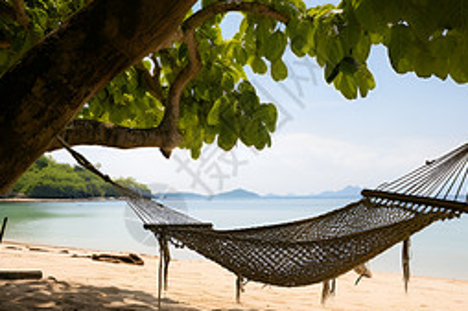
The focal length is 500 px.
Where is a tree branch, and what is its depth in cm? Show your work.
Position in the image: (115, 135)
Edge pixels: (52, 140), (177, 137)
Size in the image = √((177 - 52)² + (140 - 137)²) = 125 px
Real size ≈ 119.5 cm
Distance = focal length × real size / size in the image = 500 × 119.5 / 125 = 478.0 cm
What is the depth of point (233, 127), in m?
5.00
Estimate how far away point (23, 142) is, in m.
2.04
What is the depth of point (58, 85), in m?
2.04
